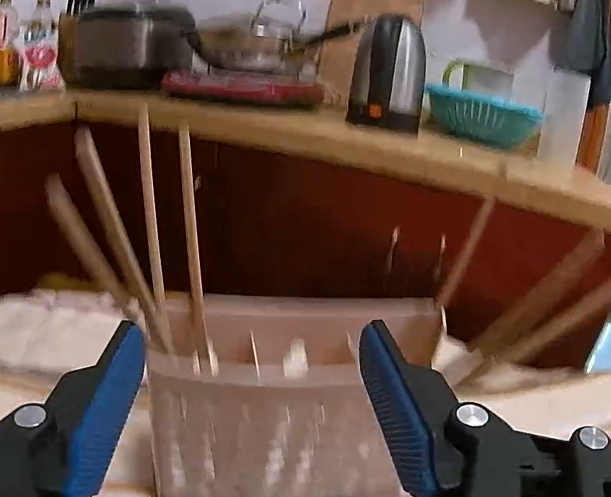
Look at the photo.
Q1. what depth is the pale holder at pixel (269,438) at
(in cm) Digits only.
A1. 22.6

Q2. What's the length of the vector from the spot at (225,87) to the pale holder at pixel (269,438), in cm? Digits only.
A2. 71.8

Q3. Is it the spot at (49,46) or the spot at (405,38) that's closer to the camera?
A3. spot at (405,38)

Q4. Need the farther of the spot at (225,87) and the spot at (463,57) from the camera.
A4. spot at (463,57)

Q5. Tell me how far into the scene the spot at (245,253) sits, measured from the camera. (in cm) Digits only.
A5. 77.4

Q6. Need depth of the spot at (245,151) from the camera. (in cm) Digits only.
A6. 71.0

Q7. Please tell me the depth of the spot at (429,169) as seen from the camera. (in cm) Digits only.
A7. 61.7

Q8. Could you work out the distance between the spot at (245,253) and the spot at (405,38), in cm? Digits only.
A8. 48.7

